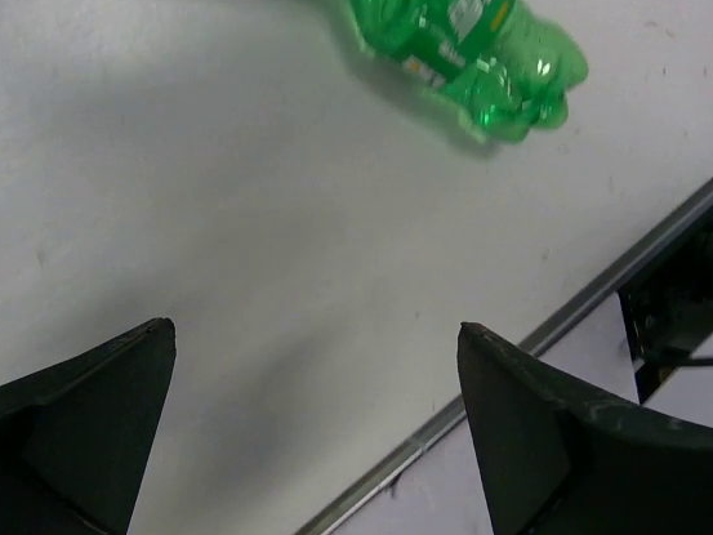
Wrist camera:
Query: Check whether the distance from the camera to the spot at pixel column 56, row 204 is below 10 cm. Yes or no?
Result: No.
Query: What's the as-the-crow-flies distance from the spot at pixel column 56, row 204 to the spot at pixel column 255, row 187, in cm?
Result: ~8.9 cm
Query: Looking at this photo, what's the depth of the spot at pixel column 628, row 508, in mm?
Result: The depth is 64 mm.
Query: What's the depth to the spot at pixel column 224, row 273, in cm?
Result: It's about 24.9 cm away.
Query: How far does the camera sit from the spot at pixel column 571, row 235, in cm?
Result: It's 36.6 cm away.
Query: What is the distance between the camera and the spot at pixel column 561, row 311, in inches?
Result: Depth: 14.6 in.
